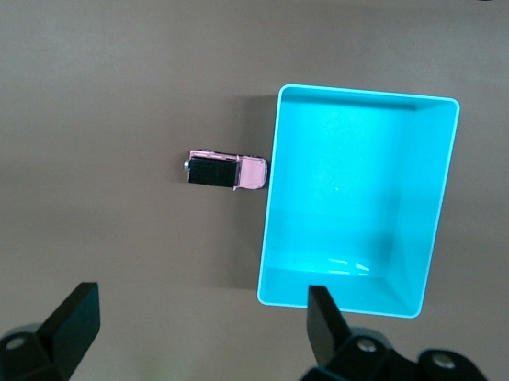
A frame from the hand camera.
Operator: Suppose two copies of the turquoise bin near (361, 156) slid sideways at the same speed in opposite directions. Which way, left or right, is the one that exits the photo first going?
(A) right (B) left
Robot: (A) right
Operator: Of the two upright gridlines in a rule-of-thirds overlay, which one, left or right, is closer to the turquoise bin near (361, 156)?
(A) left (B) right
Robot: (B) right
